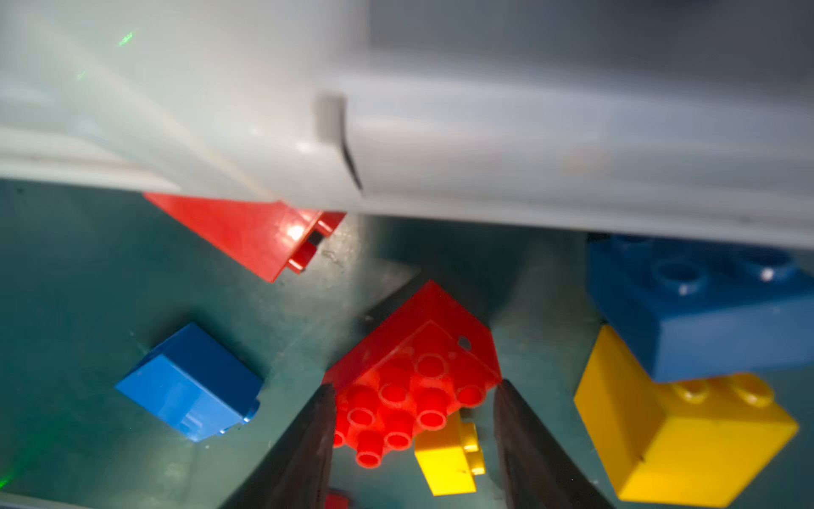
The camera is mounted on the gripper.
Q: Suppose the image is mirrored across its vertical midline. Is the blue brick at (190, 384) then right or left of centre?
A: Right
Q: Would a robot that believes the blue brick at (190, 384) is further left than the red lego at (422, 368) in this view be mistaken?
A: No
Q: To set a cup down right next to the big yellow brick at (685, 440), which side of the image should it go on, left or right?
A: Right
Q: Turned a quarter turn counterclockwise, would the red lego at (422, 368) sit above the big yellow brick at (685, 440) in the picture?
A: No
